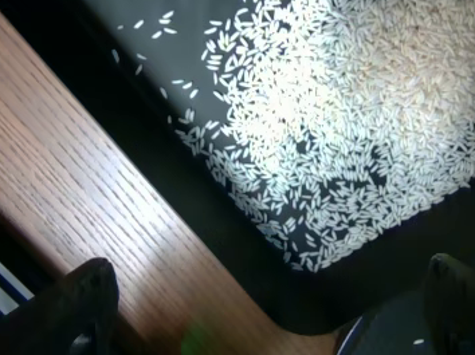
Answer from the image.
**Along the approach vector, what's the offset from the TCP to the shallow black rectangular tray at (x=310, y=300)?
A. 53 mm
B. 107 mm**
B.

**If the end effector should aim straight at the shallow black rectangular tray, what in-plane move is needed?
A. right: 24 mm, down: 125 mm
B. right: 24 mm, up: 125 mm
C. left: 24 mm, down: 125 mm
D. left: 24 mm, up: 125 mm**
A.

